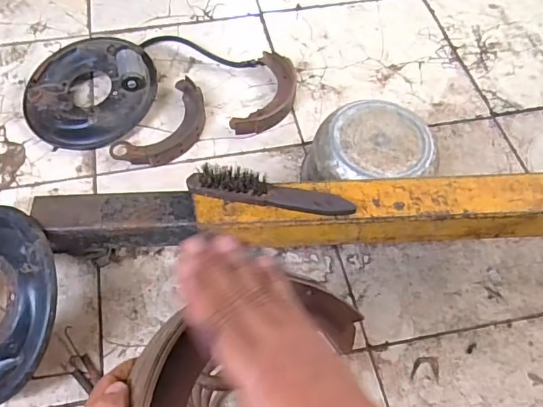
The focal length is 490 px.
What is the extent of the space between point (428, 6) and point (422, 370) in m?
0.840

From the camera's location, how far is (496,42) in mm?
1113

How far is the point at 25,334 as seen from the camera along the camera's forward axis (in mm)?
637

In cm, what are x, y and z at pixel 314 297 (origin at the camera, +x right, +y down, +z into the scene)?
(3.5, 7.7, 40.3)

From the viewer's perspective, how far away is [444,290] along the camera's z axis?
814mm

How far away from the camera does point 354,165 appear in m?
0.783

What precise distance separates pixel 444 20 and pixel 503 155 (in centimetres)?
38.3

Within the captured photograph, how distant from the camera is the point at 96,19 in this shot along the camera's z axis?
110.5 cm

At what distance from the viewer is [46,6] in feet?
3.686

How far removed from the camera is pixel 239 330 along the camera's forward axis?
291 mm

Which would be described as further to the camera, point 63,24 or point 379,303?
point 63,24

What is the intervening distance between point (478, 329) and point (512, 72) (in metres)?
0.576

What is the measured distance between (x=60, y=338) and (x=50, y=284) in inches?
6.49

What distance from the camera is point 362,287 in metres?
0.811

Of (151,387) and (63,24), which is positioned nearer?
(151,387)

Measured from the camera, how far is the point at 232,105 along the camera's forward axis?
3.269 feet

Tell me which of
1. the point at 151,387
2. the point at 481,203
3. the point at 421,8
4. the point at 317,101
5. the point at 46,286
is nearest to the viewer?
the point at 151,387

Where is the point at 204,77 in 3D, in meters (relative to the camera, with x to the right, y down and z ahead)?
(-0.140, -0.264, 1.011)

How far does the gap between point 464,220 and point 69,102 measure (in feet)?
2.467

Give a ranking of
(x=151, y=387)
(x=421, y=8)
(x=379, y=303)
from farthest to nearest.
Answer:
(x=421, y=8)
(x=379, y=303)
(x=151, y=387)

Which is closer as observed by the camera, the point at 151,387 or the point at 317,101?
the point at 151,387

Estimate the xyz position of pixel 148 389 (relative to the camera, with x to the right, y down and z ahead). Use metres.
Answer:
(-0.073, 0.110, 0.286)

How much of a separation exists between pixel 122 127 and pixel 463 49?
0.757m
